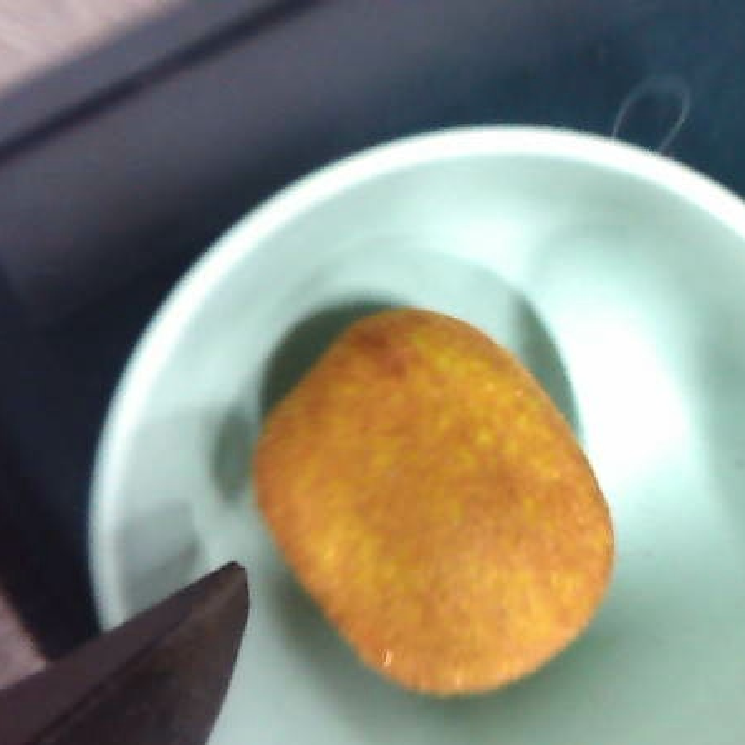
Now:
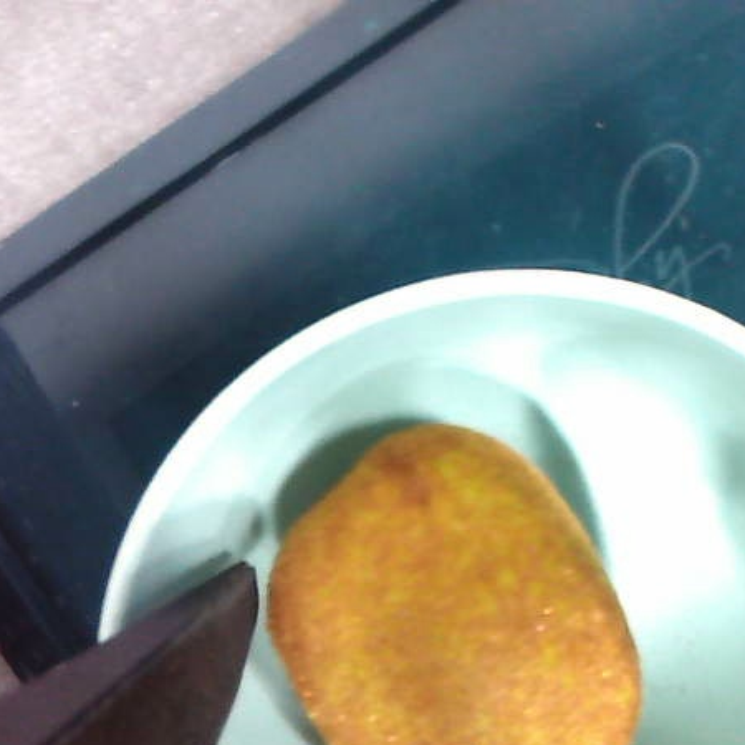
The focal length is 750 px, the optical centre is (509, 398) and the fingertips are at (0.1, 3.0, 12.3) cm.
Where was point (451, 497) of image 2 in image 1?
[425, 366]
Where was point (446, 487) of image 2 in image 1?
[420, 357]
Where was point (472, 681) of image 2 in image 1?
[460, 533]
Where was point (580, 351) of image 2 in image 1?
[565, 237]
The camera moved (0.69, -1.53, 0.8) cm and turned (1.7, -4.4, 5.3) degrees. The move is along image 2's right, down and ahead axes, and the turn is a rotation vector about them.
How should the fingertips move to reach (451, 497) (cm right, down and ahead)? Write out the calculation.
In image 1: (425, 366)
Lens distortion: small
Without the rotation = (425, 366) rotated by (-1.7, 4.4, -5.3) degrees = (481, 394)
Parallax in y = 394 - 497 = -103 px
Pixels from centre = 394 - 398 = -4 px
Depth = (focal length * move down - pixels from centre * move ahead) / parallax = (750 * (-1.53) - (-4) * 0.8) / (-103) = (-1147.5 - (-3.2)) / (-103) = -1144.3 / (-103) = 11.1 cm
Right of the camera = (x - centre x) * depth / focal length = (451 - 509) * 11.1 / 750 = -0.9 cm
Down from the camera = (y - centre y) * depth / focal length = (497 - 398) * 11.1 / 750 = 1.5 cm
From the fingertips = (right, down, depth) - fingertips = (-0.9, 1.5, 11.1) - (0.1, 3.0, 12.3) = (-1.0, -1.5, -1.2) cm
Between the fingers? maybe
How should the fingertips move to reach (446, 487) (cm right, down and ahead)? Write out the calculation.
In image 1: (420, 357)
Lens distortion: small
Without the rotation = (420, 357) rotated by (-1.7, 4.4, -5.3) degrees = (476, 385)
Parallax in y = 385 - 487 = -102 px
Pixels from centre = 385 - 398 = -13 px
Depth = (focal length * move down - pixels from centre * move ahead) / parallax = (750 * (-1.53) - (-13) * 0.8) / (-102) = (-1147.5 - (-10.4)) / (-102) = -1137.1 / (-102) = 11.1 cm
Right of the camera = (x - centre x) * depth / focal length = (446 - 509) * 11.1 / 750 = -0.9 cm
Down from the camera = (y - centre y) * depth / focal length = (487 - 398) * 11.1 / 750 = 1.3 cm
From the fingertips = (right, down, depth) - fingertips = (-0.9, 1.3, 11.1) - (0.1, 3.0, 12.3) = (-1.0, -1.7, -1.2) cm
Between the fingers? no
